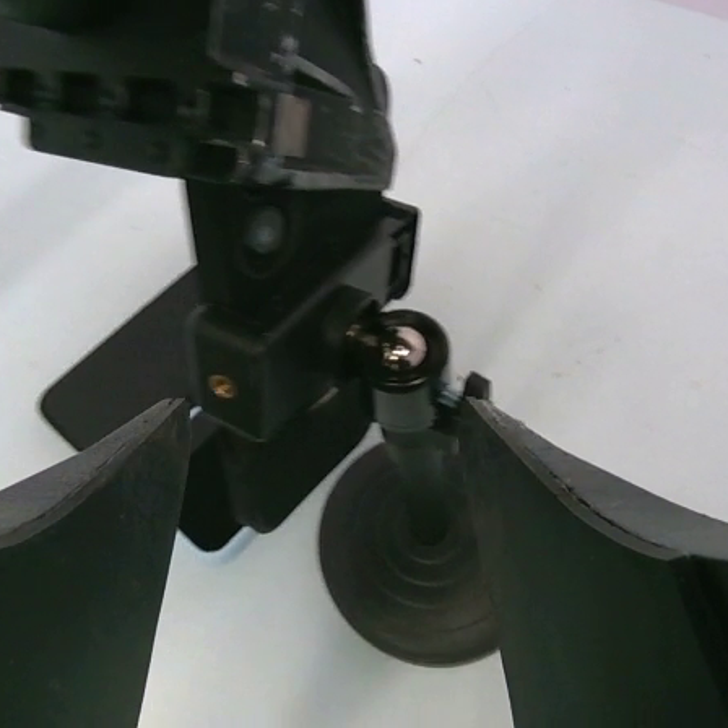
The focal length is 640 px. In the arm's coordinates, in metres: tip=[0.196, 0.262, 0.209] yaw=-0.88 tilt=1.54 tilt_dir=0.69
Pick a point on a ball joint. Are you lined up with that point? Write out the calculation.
Ball joint: pixel (405, 351)
Where the gripper would land if it went straight down: (368, 620)
Gap right in the image ≈ 0.021 m
Gap up in the image ≈ 0.021 m
Image right, in the arm's axes = (cos(yaw), sin(yaw)) = (cos(-0.88), sin(-0.88)) = (0.637, -0.771)
Image up, in the arm's axes = (-sin(yaw), cos(yaw)) = (0.771, 0.637)
Move = gap right × image right + gap up × image up = 0.021 × (0.637, -0.771) + 0.021 × (0.771, 0.637) = (0.030, -0.003) m
New position = tip + move = (0.196, 0.262) + (0.030, -0.003) = (0.226, 0.259) m
Distance to move = √(0.030² + (-0.003)²) = 0.030 m
Lined up (within 0.02 m)? 0.030 ≥ 0.02, so no
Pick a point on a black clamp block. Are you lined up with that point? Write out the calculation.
Black clamp block: pixel (288, 374)
Where the gripper would land if it went straight down: (368, 620)
Gap right in the image ≈ -0.009 m
Gap up in the image ≈ 0.015 m
Image right, in the arm's axes = (cos(yaw), sin(yaw)) = (cos(-0.88), sin(-0.88)) = (0.637, -0.771)
Image up, in the arm's axes = (-sin(yaw), cos(yaw)) = (0.771, 0.637)
Move = gap right × image right + gap up × image up = -0.009 × (0.637, -0.771) + 0.015 × (0.771, 0.637) = (0.006, 0.016) m
New position = tip + move = (0.196, 0.262) + (0.006, 0.016) = (0.202, 0.278) m
Distance to move = √(0.006² + 0.016²) = 0.017 m
Lined up (within 0.02 m)? 0.017 < 0.02, so yes
